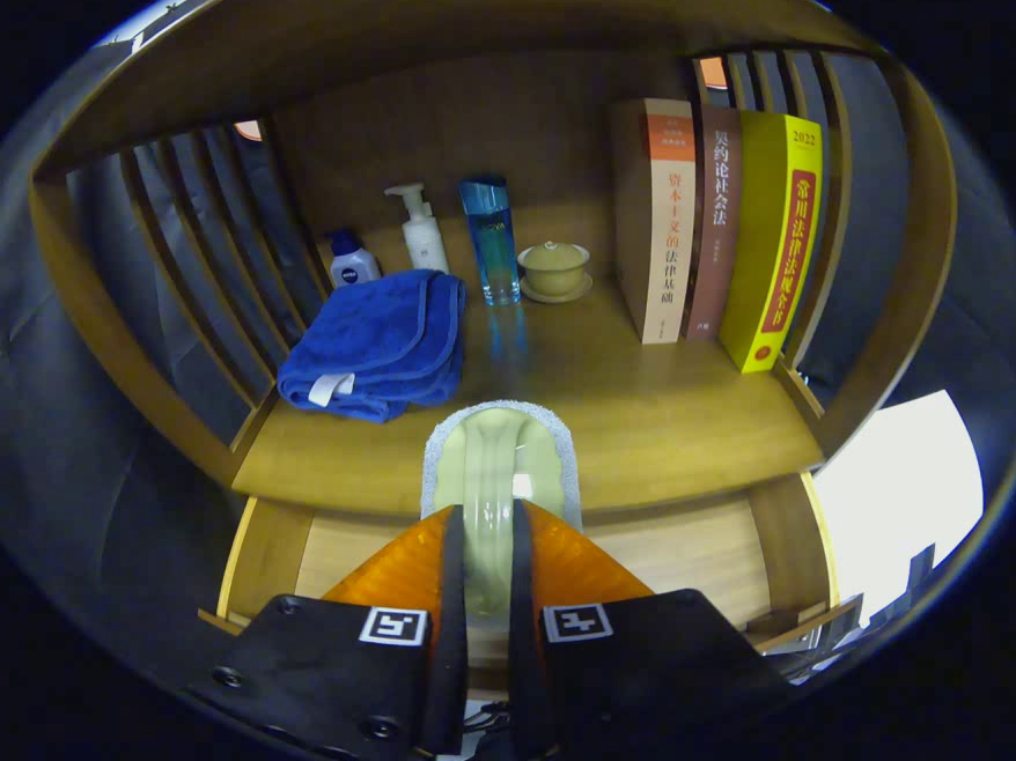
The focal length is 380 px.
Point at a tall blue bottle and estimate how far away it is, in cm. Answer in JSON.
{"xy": [490, 241], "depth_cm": 42.2}
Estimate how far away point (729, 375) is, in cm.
31.7
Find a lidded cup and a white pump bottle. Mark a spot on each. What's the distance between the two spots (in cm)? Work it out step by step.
Lidded cup: pixel (554, 270), depth: about 41.2 cm
White pump bottle: pixel (422, 231), depth: about 44.3 cm
Difference across the image: about 16.9 cm
Depth difference = 44.3 - 41.2 = 3.1 cm
Total distance = sqrt(difference across the image^2 + depth difference^2) = sqrt(16.9^2 + 3.1^2) = 17.2 cm
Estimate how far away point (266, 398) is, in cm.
38.5
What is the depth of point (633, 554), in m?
0.311
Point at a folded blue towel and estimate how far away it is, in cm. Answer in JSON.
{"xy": [380, 345], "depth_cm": 34.6}
